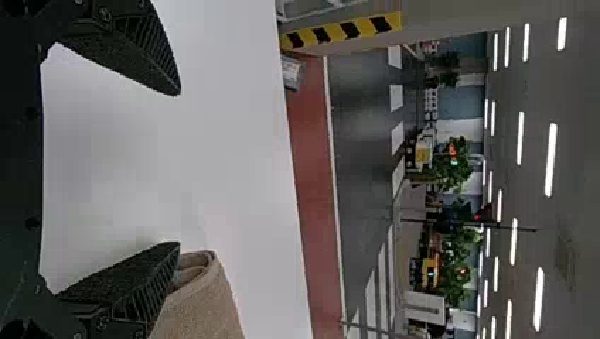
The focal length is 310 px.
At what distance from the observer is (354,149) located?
12.597 ft

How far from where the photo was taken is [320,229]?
2.889m

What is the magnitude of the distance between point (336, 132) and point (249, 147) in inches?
113.39

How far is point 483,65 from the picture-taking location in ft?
39.515

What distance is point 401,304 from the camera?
6.739 meters

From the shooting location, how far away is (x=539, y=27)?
231.21 inches

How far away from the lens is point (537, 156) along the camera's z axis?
236.66 inches

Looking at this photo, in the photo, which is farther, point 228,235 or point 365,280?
point 365,280

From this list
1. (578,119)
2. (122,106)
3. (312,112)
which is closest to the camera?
(122,106)

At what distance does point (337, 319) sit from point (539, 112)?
564.7 centimetres

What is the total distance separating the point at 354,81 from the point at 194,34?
377.2 centimetres

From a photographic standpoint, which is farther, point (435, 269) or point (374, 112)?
point (435, 269)

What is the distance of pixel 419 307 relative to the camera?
663.0cm

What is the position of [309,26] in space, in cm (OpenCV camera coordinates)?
(5.8, -91.8, 196.9)

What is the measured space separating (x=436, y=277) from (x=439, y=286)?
736 mm

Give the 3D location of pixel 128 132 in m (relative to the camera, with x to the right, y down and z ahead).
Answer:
(-0.143, -0.030, 0.252)

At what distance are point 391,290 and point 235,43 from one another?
251.79 inches

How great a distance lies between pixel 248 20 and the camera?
403mm

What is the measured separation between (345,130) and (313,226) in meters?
1.294

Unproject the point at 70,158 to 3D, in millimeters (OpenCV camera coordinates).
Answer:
(-162, -7, 213)

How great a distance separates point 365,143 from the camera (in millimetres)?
4333

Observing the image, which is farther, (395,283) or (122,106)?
(395,283)

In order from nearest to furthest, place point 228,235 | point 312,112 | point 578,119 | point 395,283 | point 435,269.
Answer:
point 228,235 → point 312,112 → point 578,119 → point 395,283 → point 435,269
